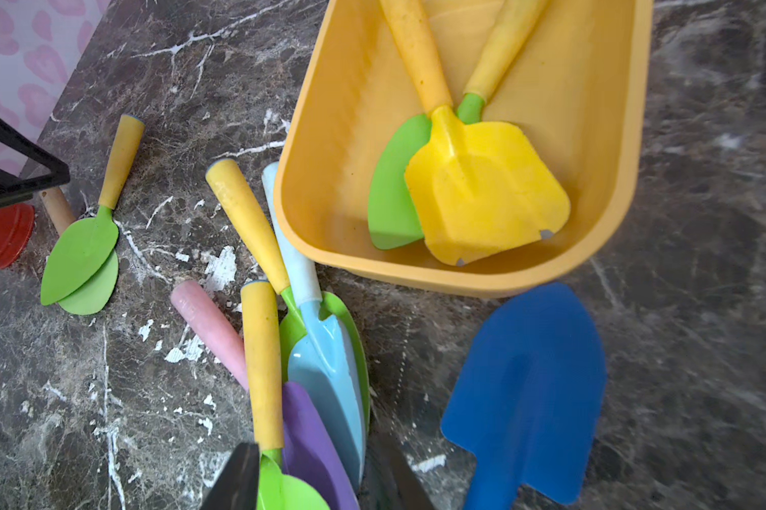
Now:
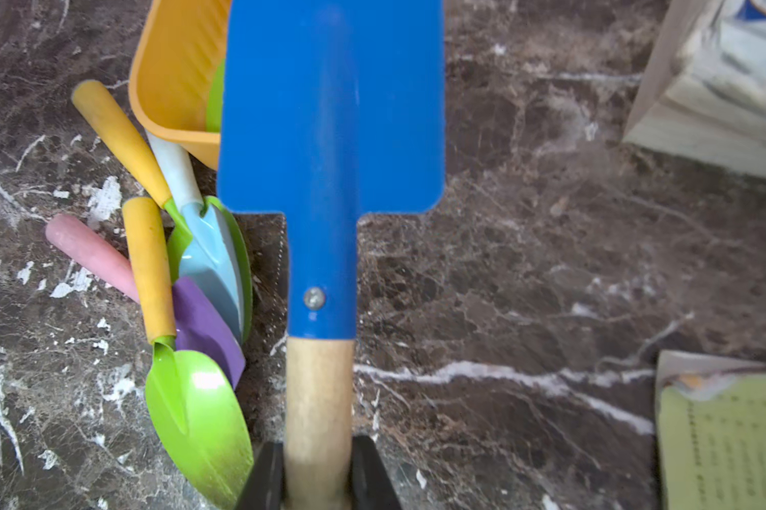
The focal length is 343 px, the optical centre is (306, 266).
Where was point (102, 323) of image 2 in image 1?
[208, 399]
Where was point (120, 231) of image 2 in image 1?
[233, 306]
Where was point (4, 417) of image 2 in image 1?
[116, 472]
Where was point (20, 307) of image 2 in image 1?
[138, 364]
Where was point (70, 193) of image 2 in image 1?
[190, 257]
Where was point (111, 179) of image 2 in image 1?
[228, 249]
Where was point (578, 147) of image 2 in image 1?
out of view
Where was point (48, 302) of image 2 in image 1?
[162, 365]
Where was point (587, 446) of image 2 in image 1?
out of view
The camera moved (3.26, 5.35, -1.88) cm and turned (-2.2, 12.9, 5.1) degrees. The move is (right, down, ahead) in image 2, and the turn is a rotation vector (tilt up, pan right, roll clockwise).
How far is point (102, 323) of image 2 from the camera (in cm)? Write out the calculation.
In image 1: (208, 399)
Lens distortion: small, but non-square pixels can throw off triangulation
Depth ≈ 26.0 cm
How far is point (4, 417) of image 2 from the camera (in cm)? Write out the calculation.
In image 1: (116, 472)
Lens distortion: small, but non-square pixels can throw off triangulation
Depth ≈ 26.3 cm
